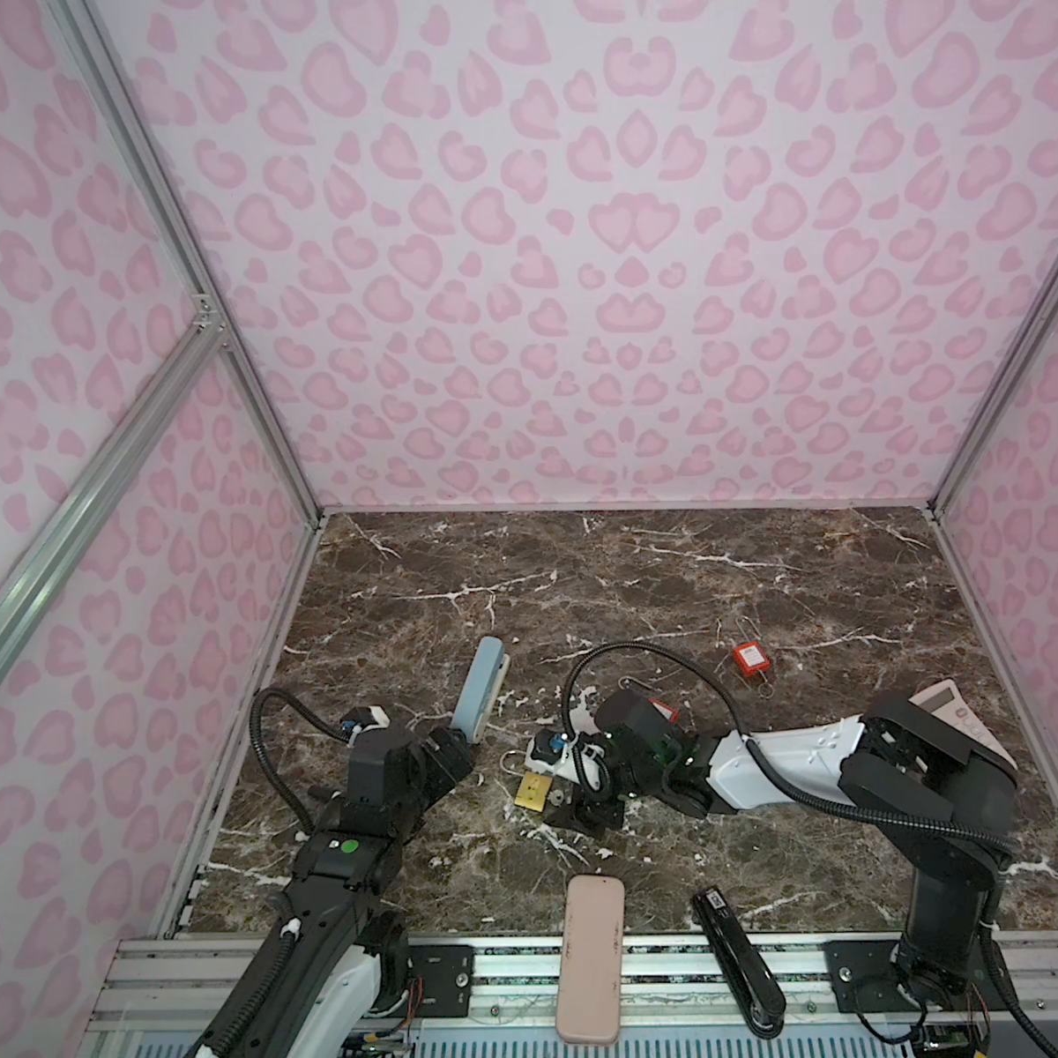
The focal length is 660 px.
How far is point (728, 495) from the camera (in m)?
1.25
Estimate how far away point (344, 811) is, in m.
0.65
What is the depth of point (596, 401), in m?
1.10
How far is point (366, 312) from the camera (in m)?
0.97
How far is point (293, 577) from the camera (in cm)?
118.9
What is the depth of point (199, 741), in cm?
93.8
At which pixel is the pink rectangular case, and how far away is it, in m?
(591, 980), 0.724 m
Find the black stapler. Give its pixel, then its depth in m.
(760, 998), 0.690 m
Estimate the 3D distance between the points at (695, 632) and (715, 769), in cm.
41.8
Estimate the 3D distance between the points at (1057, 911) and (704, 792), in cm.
50.3
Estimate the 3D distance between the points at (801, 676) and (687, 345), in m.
0.54
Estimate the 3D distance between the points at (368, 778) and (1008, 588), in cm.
103.0
